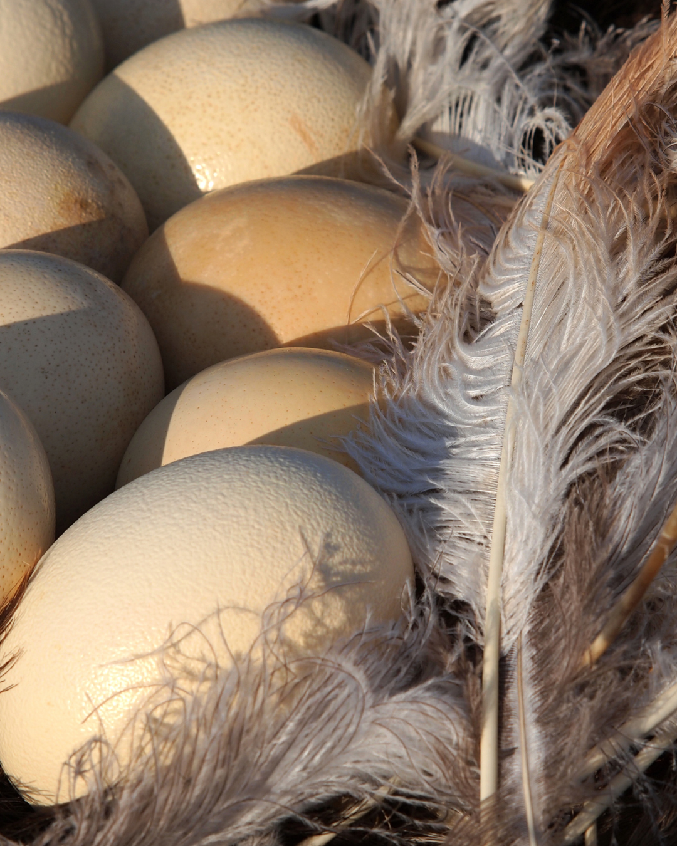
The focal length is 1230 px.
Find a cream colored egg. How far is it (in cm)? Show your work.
Pixel: (277, 270)
Endpoints: (137, 300), (424, 239)
Span in pixels = √((424 - 137)² + (300 - 239)²) = 293 px
Physical span ≈ 14.3 cm
Depth = focal length × physical span / span in pixels = 1230 × 14.3 / 293 = 60.0 cm
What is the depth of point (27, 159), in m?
0.60
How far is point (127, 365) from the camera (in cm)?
56.1
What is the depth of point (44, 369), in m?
0.54
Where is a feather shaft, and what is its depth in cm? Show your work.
Pixel: (500, 538)
Endpoints: (480, 797), (561, 162)
Span in pixels = √((561 - 480)² + (797 - 162)²) = 640 px
Physical span ≈ 24.0 cm
Depth = focal length × physical span / span in pixels = 1230 × 24.0 / 640 = 46.1 cm
